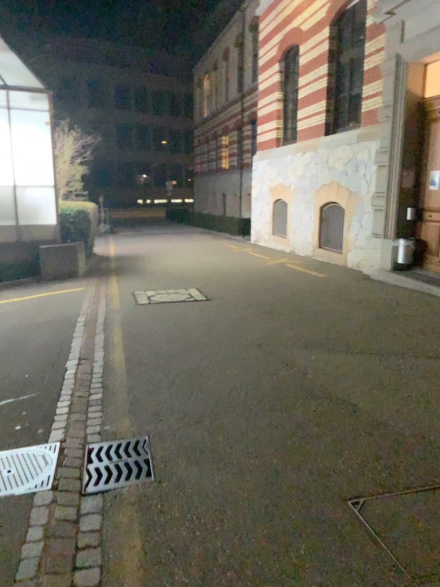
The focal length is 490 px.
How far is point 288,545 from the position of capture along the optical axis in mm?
2115

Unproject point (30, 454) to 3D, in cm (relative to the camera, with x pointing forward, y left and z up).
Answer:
(291, 112, -99)

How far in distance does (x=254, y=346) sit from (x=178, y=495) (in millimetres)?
2582

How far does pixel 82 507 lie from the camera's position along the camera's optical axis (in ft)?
8.01

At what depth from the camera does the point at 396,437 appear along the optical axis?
3008 mm

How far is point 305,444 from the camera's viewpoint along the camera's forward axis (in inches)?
117

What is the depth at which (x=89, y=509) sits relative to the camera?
2.43 meters

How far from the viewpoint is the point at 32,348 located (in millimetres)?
4879

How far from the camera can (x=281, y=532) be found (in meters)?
2.20

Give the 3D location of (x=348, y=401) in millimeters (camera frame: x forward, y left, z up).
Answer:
(3555, -940, -830)

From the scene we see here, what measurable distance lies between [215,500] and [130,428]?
0.99m

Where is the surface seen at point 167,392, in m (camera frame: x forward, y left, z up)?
(3.84, 0.41, -0.82)

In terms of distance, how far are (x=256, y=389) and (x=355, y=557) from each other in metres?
1.84

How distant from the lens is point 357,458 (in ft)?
9.16

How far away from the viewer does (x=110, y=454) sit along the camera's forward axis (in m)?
2.93

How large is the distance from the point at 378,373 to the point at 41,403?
2.69m
